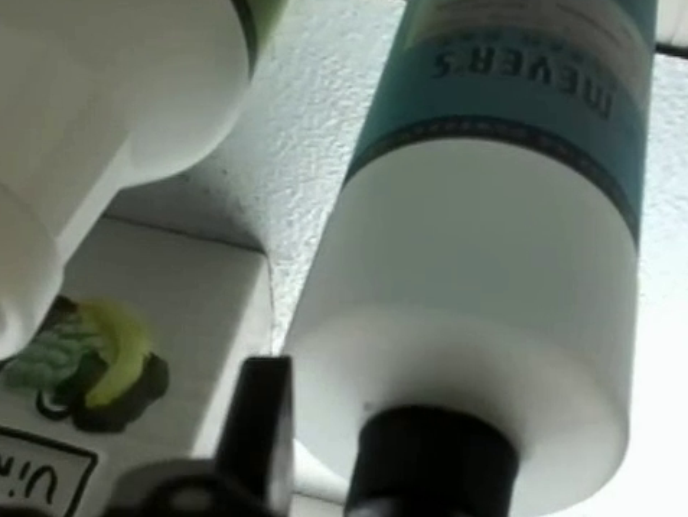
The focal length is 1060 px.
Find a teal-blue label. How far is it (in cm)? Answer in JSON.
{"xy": [512, 106], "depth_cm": 19.5}
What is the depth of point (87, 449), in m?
0.359
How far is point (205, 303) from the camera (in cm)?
40.4
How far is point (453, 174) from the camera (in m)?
0.185
